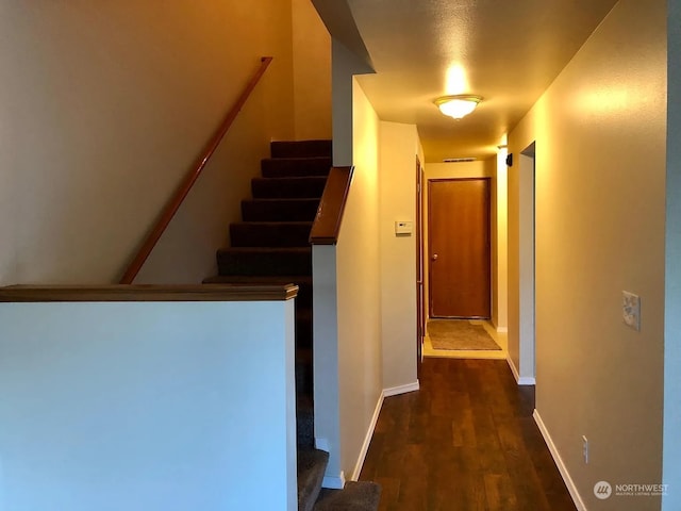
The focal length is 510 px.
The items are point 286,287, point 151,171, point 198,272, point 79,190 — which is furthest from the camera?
point 198,272

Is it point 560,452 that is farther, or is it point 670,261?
point 560,452

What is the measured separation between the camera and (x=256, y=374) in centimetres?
146

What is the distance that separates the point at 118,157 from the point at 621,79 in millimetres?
2082

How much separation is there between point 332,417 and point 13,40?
6.22 feet

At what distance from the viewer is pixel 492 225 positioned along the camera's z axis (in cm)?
673

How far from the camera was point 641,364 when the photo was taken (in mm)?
1621

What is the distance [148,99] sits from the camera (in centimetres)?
259

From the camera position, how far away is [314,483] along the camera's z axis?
83.2 inches

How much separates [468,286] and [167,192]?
5.07 meters

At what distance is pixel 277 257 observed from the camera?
327cm

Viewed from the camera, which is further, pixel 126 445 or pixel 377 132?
pixel 377 132

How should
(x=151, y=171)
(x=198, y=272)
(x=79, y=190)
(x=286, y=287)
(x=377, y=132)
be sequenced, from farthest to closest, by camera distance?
1. (x=377, y=132)
2. (x=198, y=272)
3. (x=151, y=171)
4. (x=79, y=190)
5. (x=286, y=287)

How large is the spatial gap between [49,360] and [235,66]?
292 cm

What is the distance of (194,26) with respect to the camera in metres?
3.14

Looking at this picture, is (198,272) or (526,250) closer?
(198,272)

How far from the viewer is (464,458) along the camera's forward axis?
2.98 metres

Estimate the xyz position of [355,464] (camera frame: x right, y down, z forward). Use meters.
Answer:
(0.08, 1.14, 2.76)

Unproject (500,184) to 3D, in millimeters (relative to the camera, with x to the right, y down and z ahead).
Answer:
(1901, -840, 6016)

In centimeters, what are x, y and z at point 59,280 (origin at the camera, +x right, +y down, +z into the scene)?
(-106, 9, 190)

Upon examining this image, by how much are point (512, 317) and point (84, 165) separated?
3.76 m

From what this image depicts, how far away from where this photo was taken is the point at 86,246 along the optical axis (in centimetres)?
209

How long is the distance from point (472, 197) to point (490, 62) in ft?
14.7
